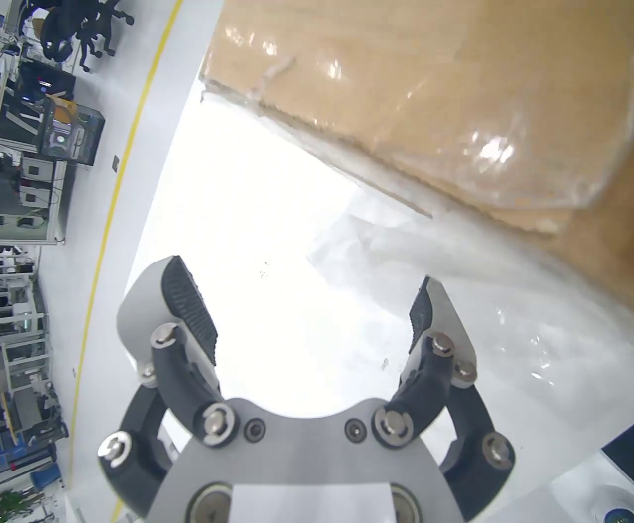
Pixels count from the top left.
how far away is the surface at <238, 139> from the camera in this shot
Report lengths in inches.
11.9
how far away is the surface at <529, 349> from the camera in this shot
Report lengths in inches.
6.4
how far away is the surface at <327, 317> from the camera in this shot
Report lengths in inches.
9.8
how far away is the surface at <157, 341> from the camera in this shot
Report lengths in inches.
3.0
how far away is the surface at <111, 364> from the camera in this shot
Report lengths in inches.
79.9
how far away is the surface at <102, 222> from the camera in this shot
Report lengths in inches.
78.9
